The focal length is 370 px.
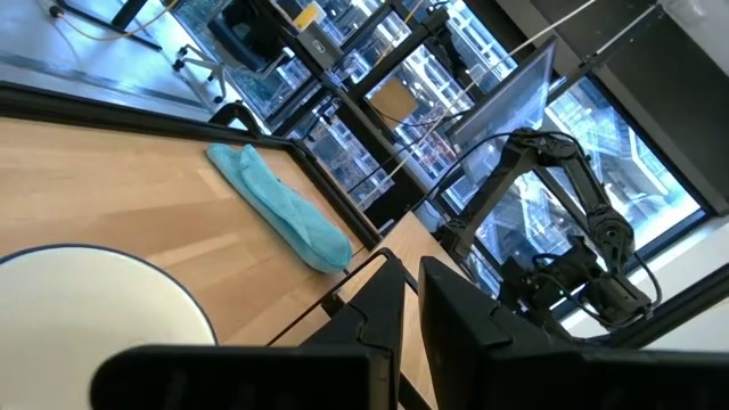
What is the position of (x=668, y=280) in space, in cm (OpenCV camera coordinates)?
(220.1, 52.4, 267.5)

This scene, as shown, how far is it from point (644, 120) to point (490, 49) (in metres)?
1.182

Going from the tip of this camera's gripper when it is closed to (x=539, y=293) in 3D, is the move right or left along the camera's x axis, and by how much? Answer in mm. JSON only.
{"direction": "right", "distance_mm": 270}

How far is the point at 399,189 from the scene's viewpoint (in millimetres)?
1140

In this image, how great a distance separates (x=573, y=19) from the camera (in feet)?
8.599

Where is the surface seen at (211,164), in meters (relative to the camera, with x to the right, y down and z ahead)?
(-0.205, -0.059, 0.482)

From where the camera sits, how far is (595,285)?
0.566m

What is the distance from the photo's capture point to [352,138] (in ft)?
3.916

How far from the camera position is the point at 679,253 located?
8.707 feet

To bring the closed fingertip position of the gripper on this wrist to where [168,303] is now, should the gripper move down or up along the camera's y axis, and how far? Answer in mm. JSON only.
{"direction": "down", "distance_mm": 20}

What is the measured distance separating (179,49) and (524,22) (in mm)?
2883

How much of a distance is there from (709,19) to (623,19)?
45.3 cm

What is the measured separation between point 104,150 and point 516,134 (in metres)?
0.686

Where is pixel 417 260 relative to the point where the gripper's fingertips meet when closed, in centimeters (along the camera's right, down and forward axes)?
(4.3, 3.5, 28.5)

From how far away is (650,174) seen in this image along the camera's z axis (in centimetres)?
264.3

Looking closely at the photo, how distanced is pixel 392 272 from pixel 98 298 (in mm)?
117

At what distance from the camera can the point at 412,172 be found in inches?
44.90

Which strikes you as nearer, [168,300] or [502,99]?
[168,300]

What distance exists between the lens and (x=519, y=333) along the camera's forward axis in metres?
0.062

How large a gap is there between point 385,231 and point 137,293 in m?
0.983

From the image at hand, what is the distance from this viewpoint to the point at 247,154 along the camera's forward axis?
0.495m

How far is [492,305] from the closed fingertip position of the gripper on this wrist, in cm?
4.0

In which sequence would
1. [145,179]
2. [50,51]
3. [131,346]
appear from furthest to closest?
[50,51] → [145,179] → [131,346]

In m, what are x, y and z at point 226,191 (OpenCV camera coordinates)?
(-0.180, -0.022, 0.467)

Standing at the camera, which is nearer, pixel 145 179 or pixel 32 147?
pixel 32 147

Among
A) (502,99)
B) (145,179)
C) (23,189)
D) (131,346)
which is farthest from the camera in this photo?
(502,99)

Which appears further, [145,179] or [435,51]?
[435,51]
